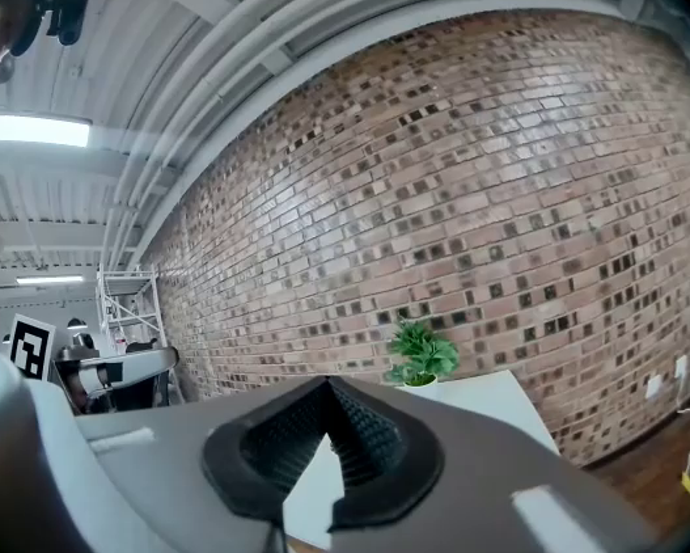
true distance pixel (483,209) to the plant seen at (420,353):
51.7 cm
true distance pixel (164,148) to pixel (314,121):
122.9 cm
true distance pixel (211,237) to pixel (189,285):
50.4 cm
true distance pixel (202,302) to pixel (296,325):
89.0 cm
